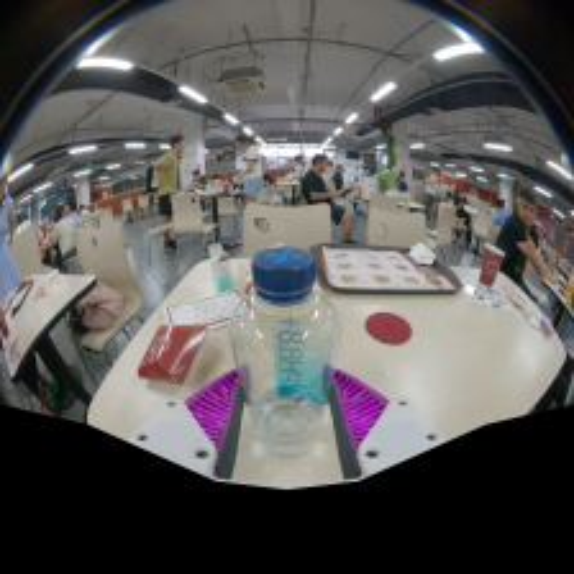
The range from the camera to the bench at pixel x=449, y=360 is 28.5 centimeters.
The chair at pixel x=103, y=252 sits 81.8 centimeters from the camera.
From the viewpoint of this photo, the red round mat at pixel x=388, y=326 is 37.4 centimeters away.
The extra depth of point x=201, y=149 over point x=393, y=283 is 488.2 centimeters.
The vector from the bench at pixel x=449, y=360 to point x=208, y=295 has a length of 49.1 centimeters.
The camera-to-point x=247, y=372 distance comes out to 9.9 centimeters.
